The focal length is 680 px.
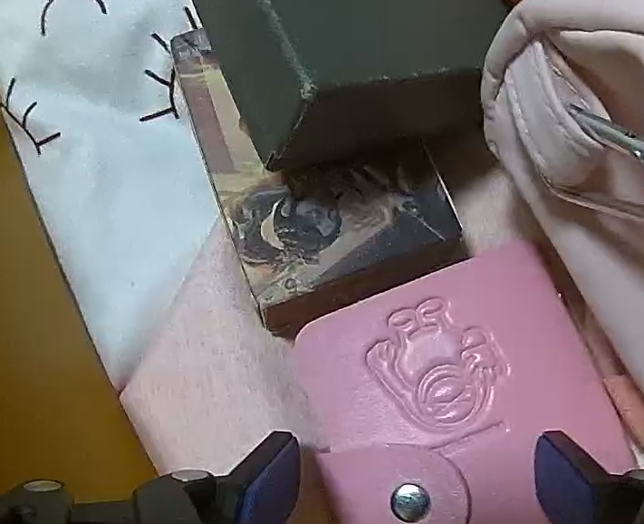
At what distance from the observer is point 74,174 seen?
0.628 feet

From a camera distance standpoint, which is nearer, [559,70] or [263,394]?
[559,70]

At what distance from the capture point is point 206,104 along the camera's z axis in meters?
0.177

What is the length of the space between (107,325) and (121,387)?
0.017m

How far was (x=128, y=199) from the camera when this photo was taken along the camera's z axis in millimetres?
189

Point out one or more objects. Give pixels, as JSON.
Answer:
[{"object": "picture card box", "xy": [323, 226]}, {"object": "pink leather key wallet", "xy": [449, 407]}]

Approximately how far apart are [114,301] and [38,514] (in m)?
0.100

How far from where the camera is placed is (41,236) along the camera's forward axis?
0.187 m

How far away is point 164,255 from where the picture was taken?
183mm

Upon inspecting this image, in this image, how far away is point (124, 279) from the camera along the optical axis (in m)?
0.183

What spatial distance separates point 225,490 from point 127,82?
0.442ft

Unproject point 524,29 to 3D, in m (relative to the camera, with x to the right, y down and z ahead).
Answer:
(0.042, -0.051, 0.137)

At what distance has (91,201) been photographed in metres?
0.189

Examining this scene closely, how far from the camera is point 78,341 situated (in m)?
0.176

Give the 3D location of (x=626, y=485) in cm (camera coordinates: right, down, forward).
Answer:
(4.7, 3.5, 9.5)

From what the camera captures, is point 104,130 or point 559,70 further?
point 104,130

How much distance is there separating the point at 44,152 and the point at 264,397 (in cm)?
10.1
